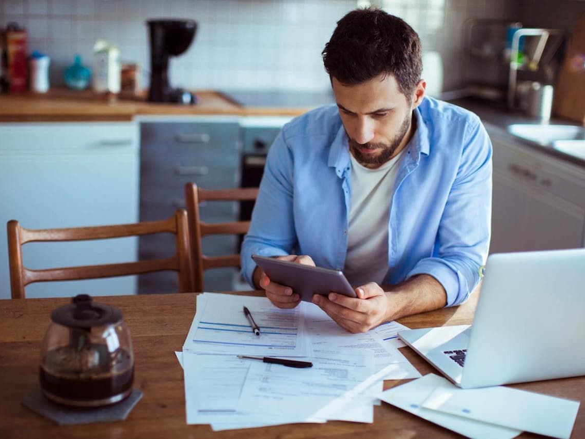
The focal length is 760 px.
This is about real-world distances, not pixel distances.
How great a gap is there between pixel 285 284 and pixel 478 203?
57 centimetres

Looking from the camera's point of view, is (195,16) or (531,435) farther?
(195,16)

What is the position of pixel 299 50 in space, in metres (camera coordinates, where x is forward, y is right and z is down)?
(3.97, 0.04, -0.89)

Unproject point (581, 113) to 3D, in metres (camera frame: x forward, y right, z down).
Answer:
(3.53, 1.34, -0.49)

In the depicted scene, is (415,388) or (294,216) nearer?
(415,388)

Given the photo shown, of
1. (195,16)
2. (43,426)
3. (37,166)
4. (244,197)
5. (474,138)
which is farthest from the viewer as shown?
(195,16)

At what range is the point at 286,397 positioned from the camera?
1.22 meters

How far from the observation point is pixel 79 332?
1.10 meters

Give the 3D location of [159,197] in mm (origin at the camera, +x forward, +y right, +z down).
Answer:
(3309, -582, -96)

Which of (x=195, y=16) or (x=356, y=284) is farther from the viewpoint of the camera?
(x=195, y=16)

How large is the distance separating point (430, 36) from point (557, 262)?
3.16 meters

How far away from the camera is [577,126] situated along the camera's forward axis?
136 inches

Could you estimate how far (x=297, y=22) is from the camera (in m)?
3.93

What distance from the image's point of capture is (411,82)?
1681 millimetres

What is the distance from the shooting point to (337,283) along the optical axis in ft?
4.56

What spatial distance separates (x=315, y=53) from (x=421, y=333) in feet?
9.01

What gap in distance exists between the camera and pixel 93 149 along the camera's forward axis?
3.13 meters

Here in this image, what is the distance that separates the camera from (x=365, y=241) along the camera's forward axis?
6.22ft

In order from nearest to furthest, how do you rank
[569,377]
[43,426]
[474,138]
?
1. [43,426]
2. [569,377]
3. [474,138]

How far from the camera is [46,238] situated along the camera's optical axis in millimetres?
1760

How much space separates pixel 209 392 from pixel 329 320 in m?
0.39

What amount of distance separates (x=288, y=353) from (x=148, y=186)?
2.04 meters

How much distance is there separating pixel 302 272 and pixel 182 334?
0.26m
